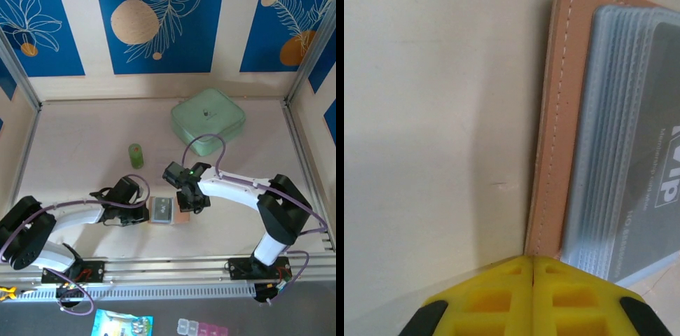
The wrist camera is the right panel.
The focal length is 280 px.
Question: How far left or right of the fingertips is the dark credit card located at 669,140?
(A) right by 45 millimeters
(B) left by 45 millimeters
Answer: A

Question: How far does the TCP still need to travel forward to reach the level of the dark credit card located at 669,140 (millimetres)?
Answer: 17 millimeters

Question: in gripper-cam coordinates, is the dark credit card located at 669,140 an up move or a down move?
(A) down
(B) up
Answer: B

